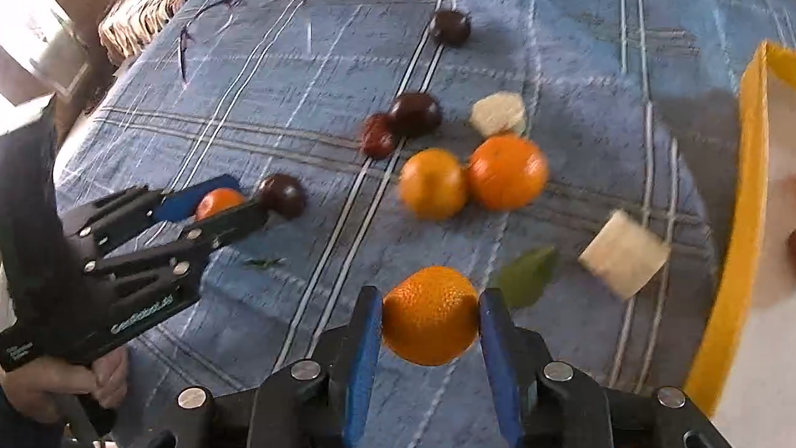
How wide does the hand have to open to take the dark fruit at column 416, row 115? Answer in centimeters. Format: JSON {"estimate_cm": 2.9}
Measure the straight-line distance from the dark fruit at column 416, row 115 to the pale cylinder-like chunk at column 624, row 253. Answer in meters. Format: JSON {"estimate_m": 0.128}
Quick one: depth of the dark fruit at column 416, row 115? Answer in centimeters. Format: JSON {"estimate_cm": 20.6}
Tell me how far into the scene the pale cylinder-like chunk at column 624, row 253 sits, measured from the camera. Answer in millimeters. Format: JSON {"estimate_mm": 145}
